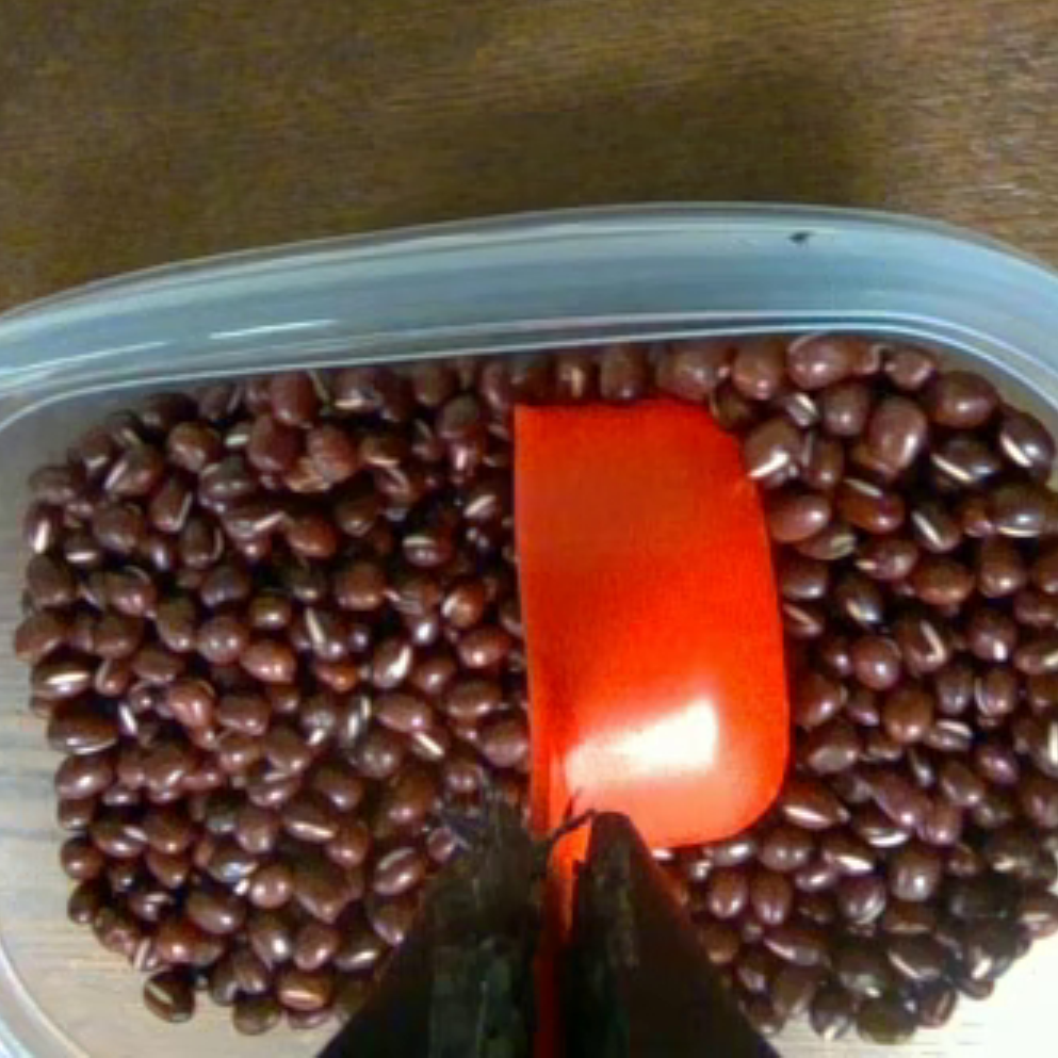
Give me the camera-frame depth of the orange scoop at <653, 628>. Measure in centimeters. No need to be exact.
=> Roughly 11 centimeters.
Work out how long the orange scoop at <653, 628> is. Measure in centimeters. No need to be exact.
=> Roughly 5 centimeters.
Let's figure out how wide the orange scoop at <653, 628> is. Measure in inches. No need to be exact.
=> Roughly 1 inch.
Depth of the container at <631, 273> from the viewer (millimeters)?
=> Roughly 100 millimeters.
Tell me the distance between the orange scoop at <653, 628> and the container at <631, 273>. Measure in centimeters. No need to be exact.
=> Roughly 4 centimeters.
